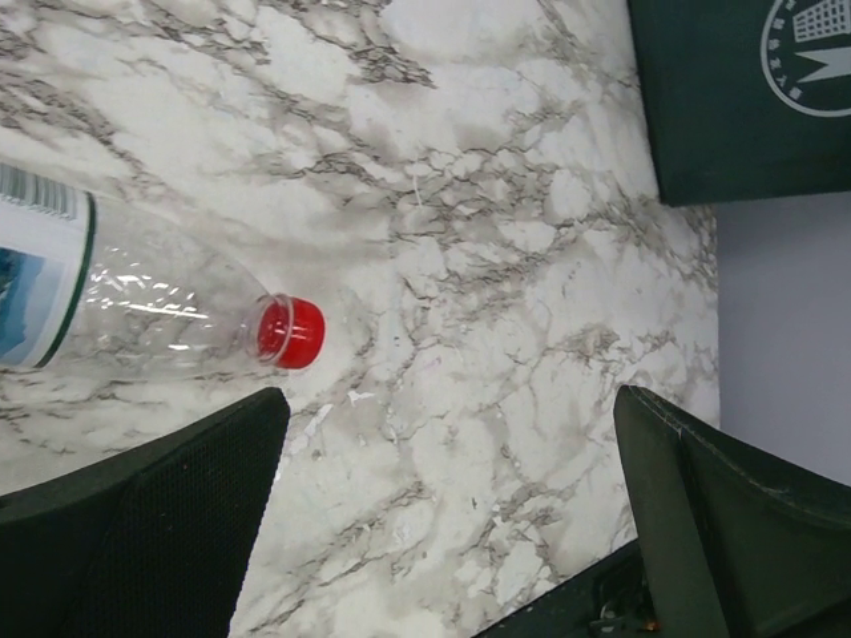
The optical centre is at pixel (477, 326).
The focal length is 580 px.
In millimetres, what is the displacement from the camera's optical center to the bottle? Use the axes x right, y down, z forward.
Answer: (-124, -12, 170)
